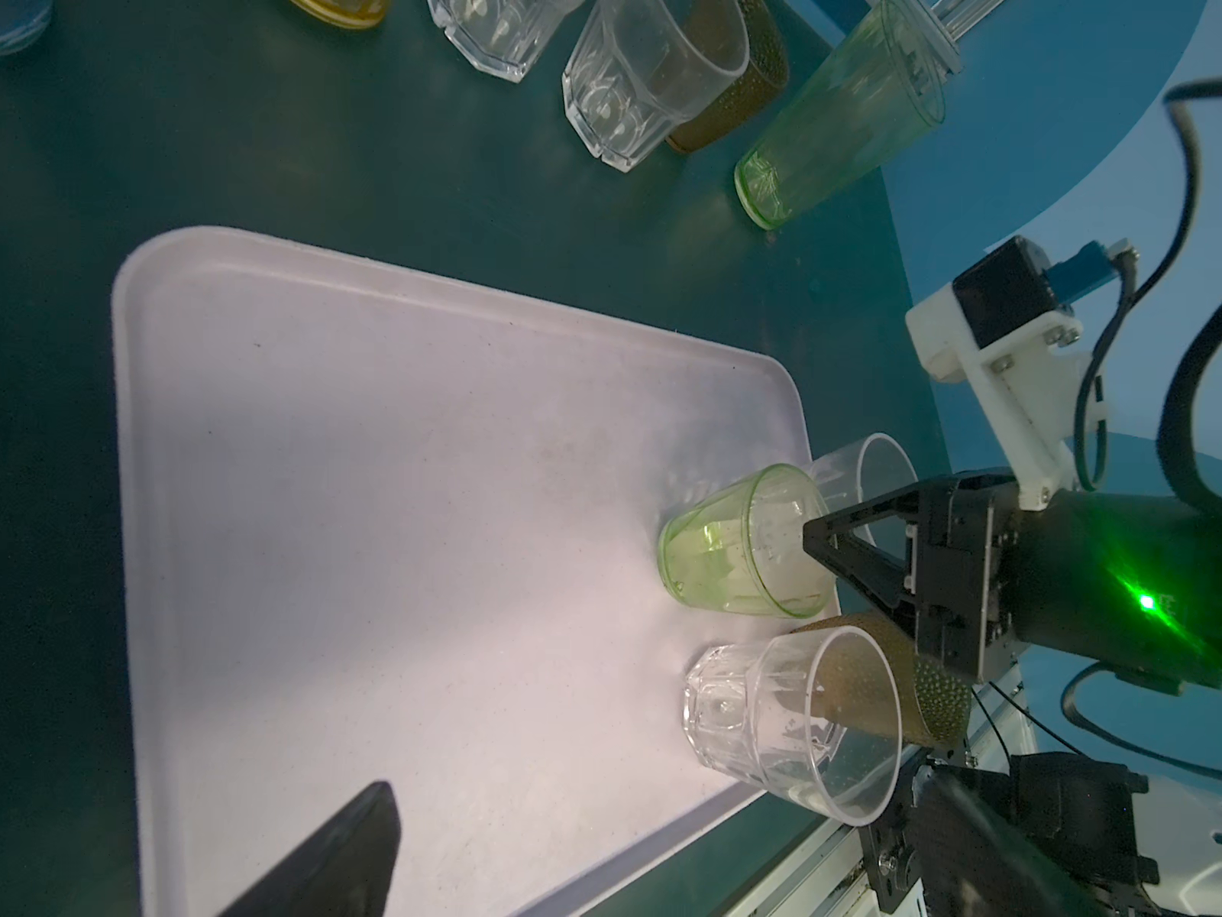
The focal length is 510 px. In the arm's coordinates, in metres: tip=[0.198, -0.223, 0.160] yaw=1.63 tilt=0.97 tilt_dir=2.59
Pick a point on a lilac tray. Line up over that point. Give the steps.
Lilac tray: pixel (411, 477)
Going straight down, the gripper lands at: (413, 727)
Gap right in the picture ~ -0.012 m
Gap up in the picture ~ 0.092 m
Picture right, in the arm's axes = (cos(yaw), sin(yaw)) = (cos(1.63), sin(1.63)) = (-0.059, 0.998)
Picture up, in the arm's axes = (-sin(yaw), cos(yaw)) = (-0.998, -0.059)
Move = gap right * picture right + gap up * picture up = -0.012 * (-0.059, 0.998) + 0.092 * (-0.998, -0.059) = (-0.091, -0.017) m
Target = tip + move = (0.198, -0.223) + (-0.091, -0.017) = (0.107, -0.240) m
Length of the move = sqrt((-0.091)**2 + (-0.017)**2) = 0.093 m
Already lined up (within 0.02 m)? 0.093 >= 0.02, so no
